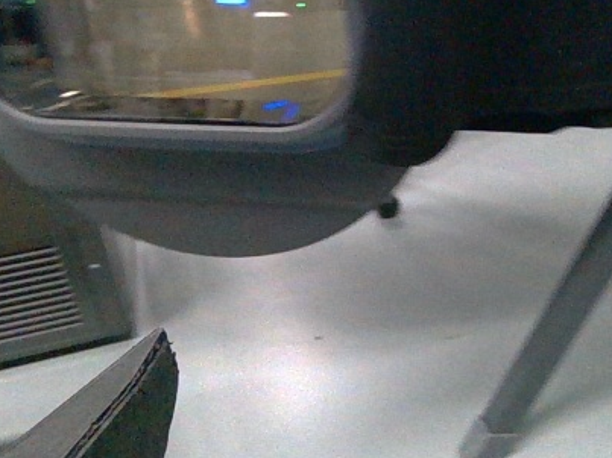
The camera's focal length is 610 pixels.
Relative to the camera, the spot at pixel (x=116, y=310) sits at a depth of 89.1 centimetres.
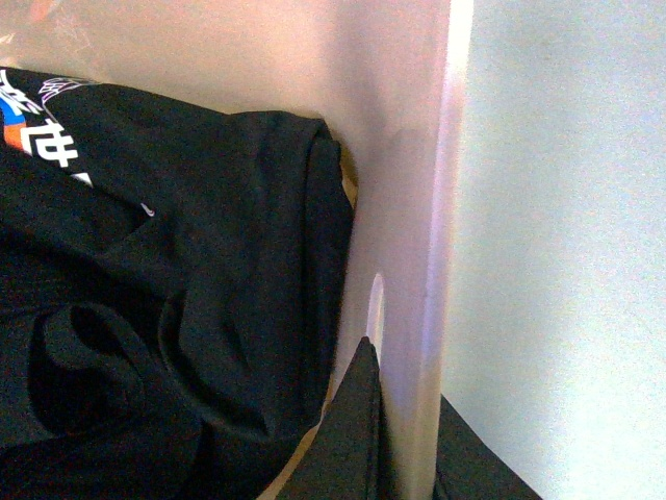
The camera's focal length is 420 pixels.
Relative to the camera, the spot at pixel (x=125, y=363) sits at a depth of 21.0 centimetres.
